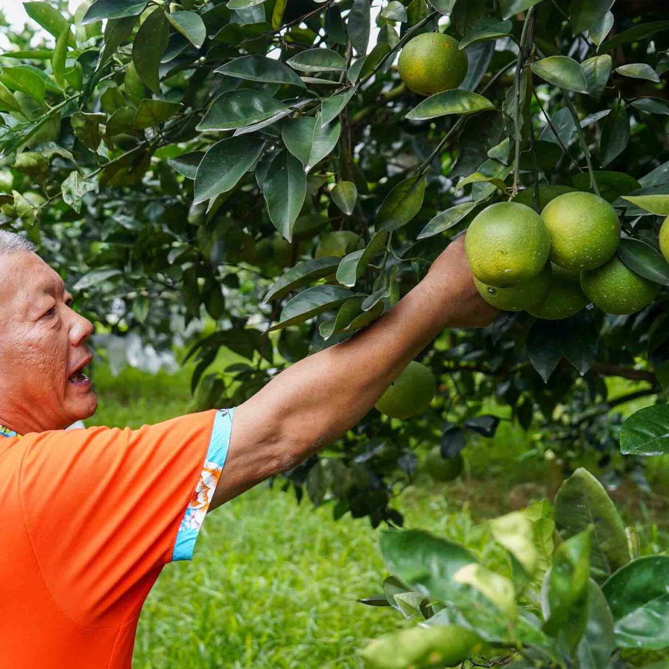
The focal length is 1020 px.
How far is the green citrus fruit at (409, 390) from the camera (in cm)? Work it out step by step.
Opposite edges: (429, 368), (390, 417)
True size ≈ 9.7 cm
Apparent size = √((429 - 390)² + (417 - 368)²) = 63 px
Depth = focal length × true size / apparent size = 1020 × 9.7 / 63 = 157.0 cm
